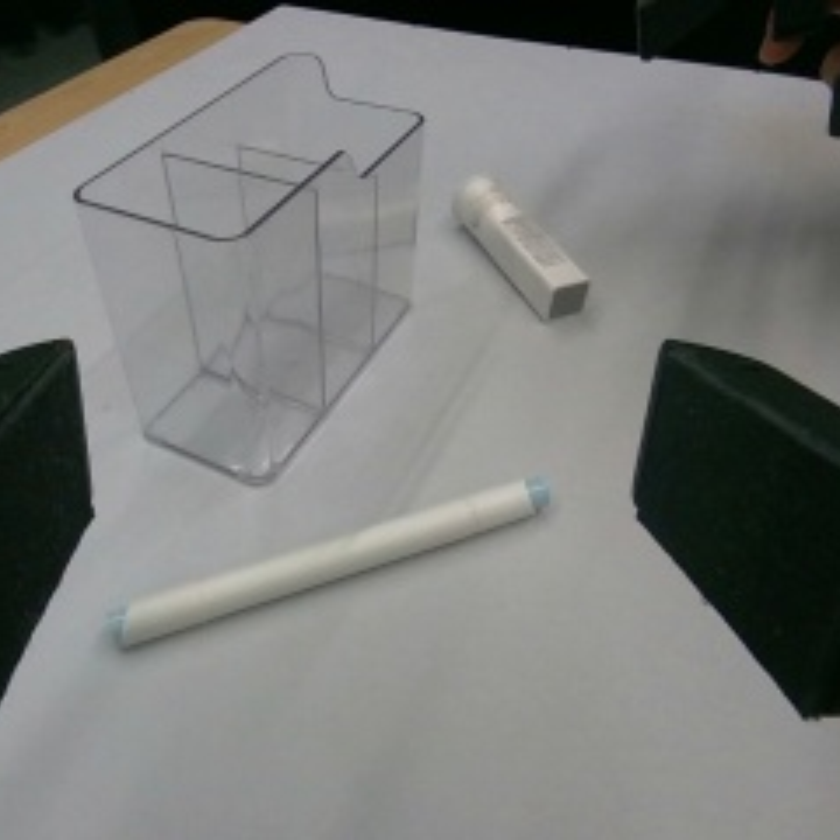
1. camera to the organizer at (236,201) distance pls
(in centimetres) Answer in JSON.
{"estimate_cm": 25.3}
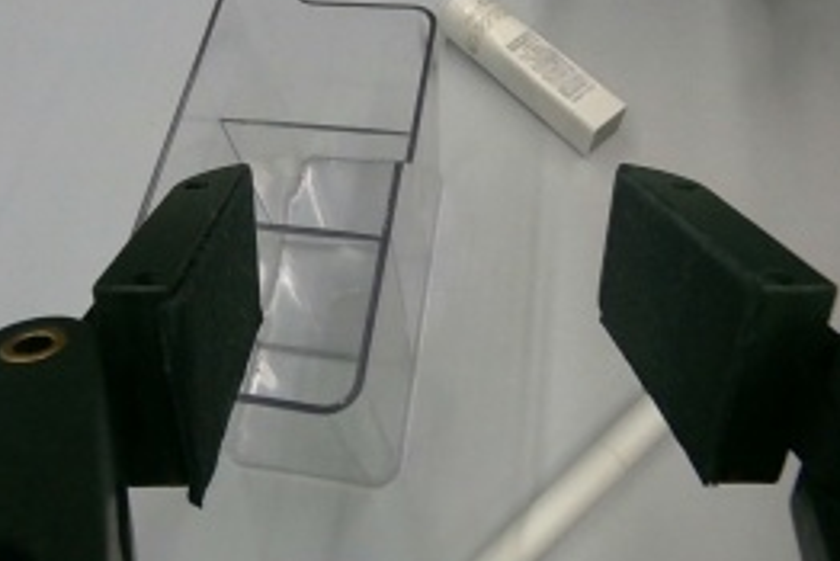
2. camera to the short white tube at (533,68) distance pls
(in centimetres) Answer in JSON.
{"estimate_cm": 27.7}
